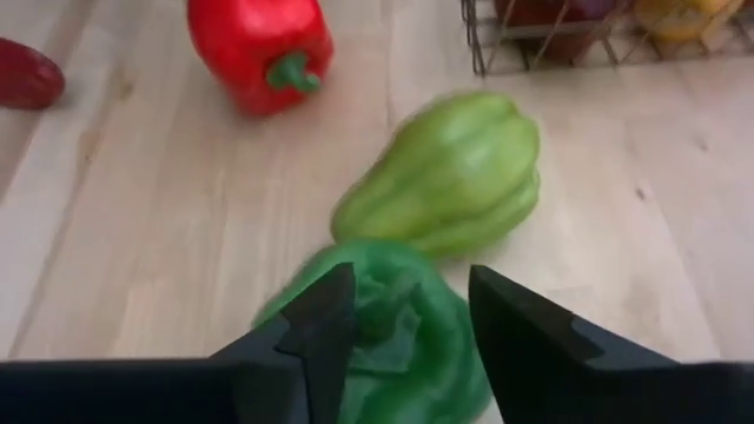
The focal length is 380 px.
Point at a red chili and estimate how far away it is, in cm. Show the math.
Location: (32, 81)
Edges: (32, 48), (32, 108)
Size in pixels = 108 - 48 = 60 px
Physical size: about 3.8 cm
Depth = focal length * physical size / size in pixels = 380 * 3.8 / 60 = 24.1 cm
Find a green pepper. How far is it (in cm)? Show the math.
Location: (445, 193)
Edges: (391, 143), (503, 234)
Size in pixels = sqrt((503 - 391)^2 + (234 - 143)^2) = 144 px
Physical size: about 6.4 cm
Depth = focal length * physical size / size in pixels = 380 * 6.4 / 144 = 16.9 cm
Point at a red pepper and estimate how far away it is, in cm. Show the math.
Location: (263, 41)
Edges: (202, 57), (331, 57)
Size in pixels = 331 - 202 = 129 px
Physical size: about 7.1 cm
Depth = focal length * physical size / size in pixels = 380 * 7.1 / 129 = 20.9 cm
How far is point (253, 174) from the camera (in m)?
0.225
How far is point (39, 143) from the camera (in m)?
0.248
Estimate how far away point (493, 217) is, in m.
0.160
